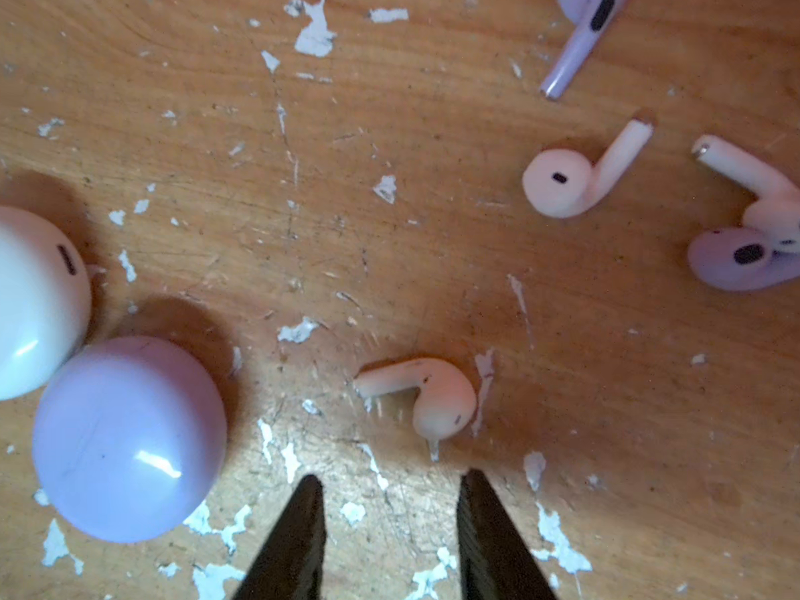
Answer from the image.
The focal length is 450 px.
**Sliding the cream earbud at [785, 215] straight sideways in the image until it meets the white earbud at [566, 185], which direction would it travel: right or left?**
Left

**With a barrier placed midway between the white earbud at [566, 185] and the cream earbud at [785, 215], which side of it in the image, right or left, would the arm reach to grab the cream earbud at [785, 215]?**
Right

